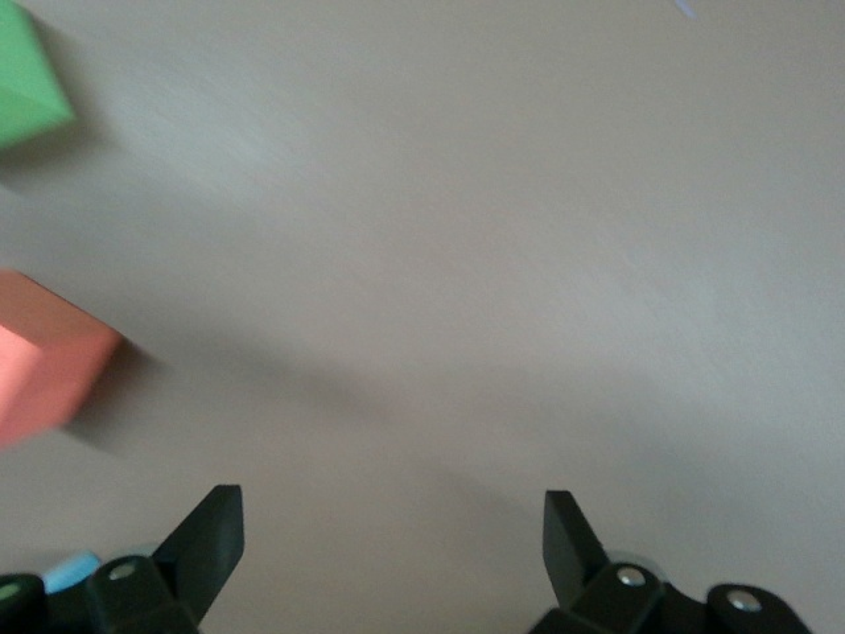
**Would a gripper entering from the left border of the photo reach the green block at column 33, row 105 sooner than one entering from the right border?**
yes

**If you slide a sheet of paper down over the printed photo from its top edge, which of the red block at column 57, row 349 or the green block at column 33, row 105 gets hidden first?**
the green block

